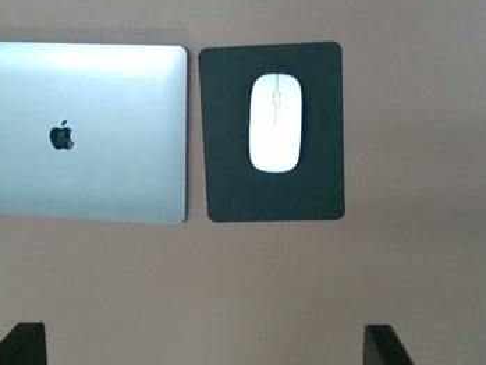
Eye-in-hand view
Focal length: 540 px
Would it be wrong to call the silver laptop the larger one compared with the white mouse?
no
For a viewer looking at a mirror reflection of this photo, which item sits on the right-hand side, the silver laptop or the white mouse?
the silver laptop
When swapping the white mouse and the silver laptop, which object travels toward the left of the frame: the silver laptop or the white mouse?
the white mouse
